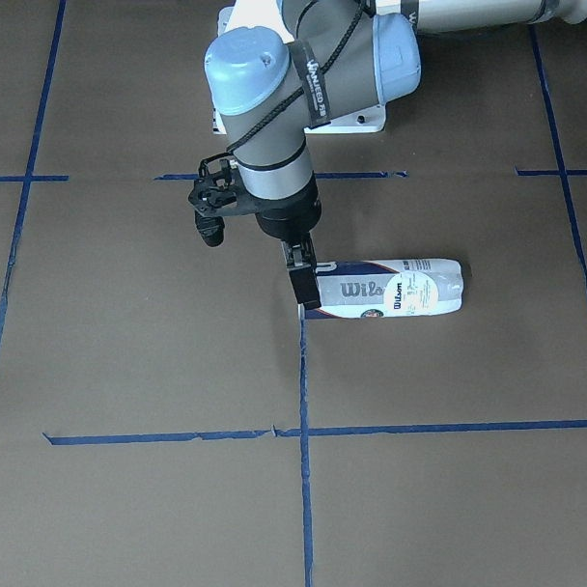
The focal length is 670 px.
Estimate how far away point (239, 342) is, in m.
0.88
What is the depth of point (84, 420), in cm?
82.6
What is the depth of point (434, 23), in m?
0.73
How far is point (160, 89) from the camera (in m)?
1.05
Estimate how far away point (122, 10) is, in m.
1.12
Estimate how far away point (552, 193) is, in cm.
100.8
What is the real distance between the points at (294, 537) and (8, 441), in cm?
36.9
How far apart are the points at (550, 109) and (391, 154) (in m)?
0.28
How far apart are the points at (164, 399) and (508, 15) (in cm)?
61.0
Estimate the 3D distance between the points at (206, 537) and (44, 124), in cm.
67.7
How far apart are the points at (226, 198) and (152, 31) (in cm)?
56.9
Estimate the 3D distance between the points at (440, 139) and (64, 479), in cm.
72.0
